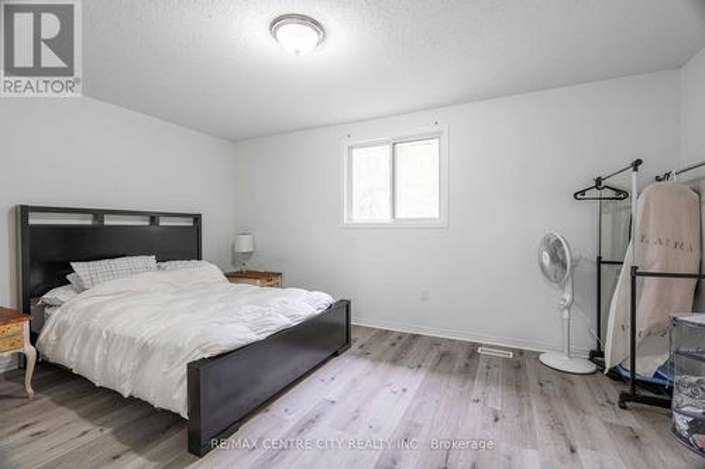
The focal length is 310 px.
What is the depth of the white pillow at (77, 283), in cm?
261.0
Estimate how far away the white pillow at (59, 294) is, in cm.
250.6
